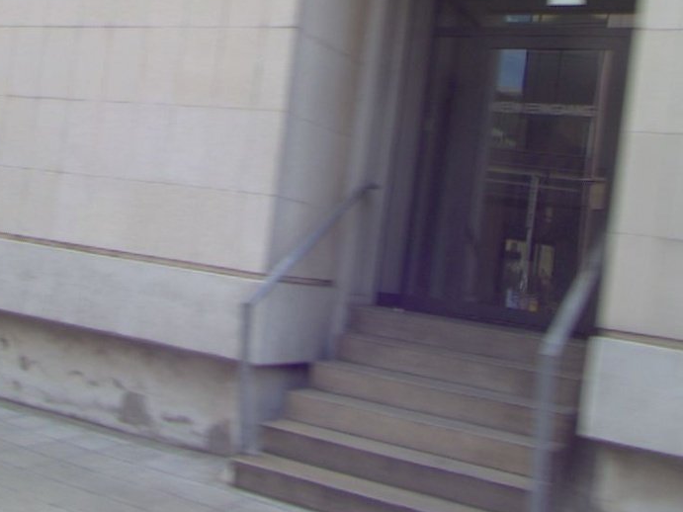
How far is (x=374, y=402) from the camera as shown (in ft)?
20.1

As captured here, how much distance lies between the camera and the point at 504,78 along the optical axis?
35.5ft

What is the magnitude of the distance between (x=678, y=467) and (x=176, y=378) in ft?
9.90

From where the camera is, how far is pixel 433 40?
7.95 meters

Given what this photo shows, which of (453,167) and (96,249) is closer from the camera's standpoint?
(96,249)

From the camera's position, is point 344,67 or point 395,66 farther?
point 395,66

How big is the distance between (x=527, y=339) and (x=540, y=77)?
5.88 metres

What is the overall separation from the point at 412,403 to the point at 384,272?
5.70ft

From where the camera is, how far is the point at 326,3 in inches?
251

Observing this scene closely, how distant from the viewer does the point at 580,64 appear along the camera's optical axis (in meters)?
10.8

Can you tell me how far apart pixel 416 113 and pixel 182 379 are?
114 inches

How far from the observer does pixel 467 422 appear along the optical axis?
5.92 meters

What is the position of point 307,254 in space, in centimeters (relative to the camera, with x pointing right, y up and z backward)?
(-23, 1, -655)

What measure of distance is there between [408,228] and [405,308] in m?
0.62

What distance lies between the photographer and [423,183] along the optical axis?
8.82 meters

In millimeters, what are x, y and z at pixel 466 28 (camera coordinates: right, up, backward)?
(961, 1724, -7829)

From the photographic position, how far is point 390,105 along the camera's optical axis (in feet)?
24.0

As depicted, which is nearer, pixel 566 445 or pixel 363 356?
pixel 566 445

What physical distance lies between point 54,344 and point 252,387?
1.59m

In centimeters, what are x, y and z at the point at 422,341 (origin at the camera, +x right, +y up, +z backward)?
(53, -55, -671)

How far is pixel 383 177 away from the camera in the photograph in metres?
7.27

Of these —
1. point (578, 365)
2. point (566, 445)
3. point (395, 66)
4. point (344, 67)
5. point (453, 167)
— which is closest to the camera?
point (566, 445)

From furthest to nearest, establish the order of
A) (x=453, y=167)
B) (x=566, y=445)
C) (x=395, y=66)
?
(x=453, y=167)
(x=395, y=66)
(x=566, y=445)
